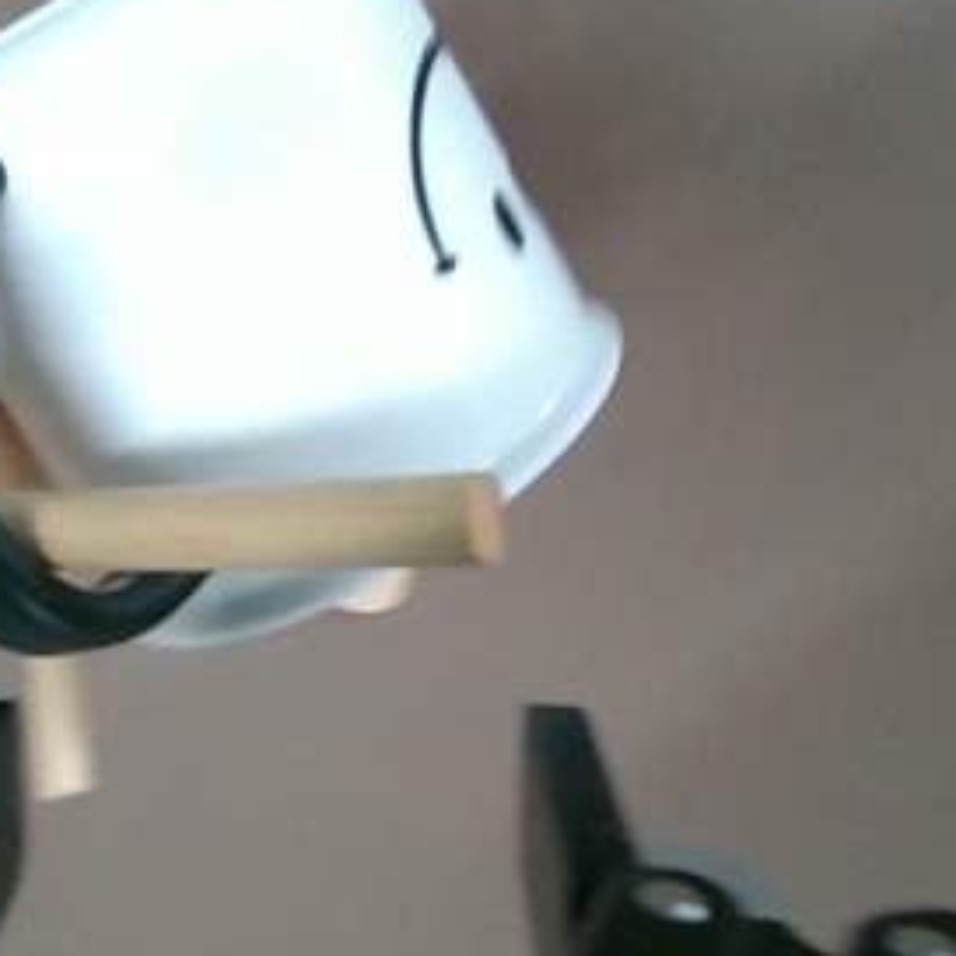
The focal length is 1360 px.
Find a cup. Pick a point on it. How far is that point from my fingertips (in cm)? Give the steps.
Where the fingertips would meet: pixel (269, 815), depth ≈ 16.4 cm
Cup: pixel (267, 260), depth ≈ 19.7 cm
Ahead = object depth − fingertip depth = 19.7 − 16.4 = 3.3 cm
Right of the fingertips ≈ -0.2 cm
Down from the fingertips ≈ -6.8 cm
Total distance = √(ahead² + right² + down²) = √(3.3² + (-0.2)² + (-6.8)²) = 7.6 cm
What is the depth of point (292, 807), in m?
0.496
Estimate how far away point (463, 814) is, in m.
0.490
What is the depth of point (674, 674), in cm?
47.9
